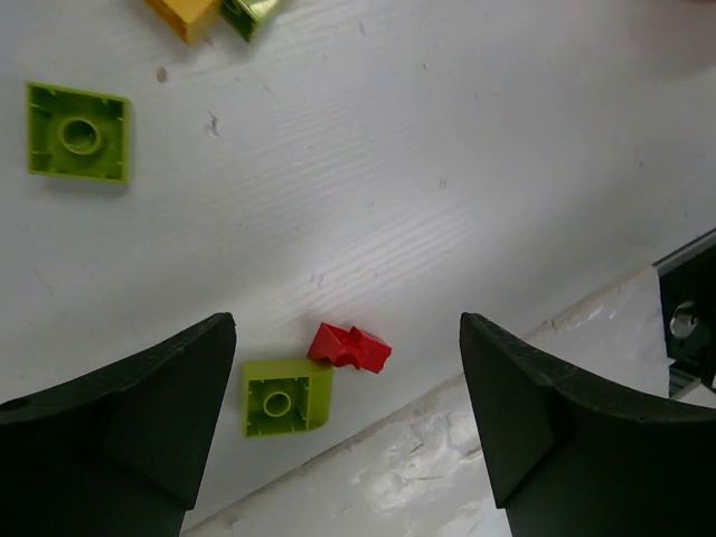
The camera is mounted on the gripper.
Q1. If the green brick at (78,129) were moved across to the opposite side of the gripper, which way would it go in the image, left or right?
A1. right

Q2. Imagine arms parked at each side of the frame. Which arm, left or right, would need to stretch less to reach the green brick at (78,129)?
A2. left

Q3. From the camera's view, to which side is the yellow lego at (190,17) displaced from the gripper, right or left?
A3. left

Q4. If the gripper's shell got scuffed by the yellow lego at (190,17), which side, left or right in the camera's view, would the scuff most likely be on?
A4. left

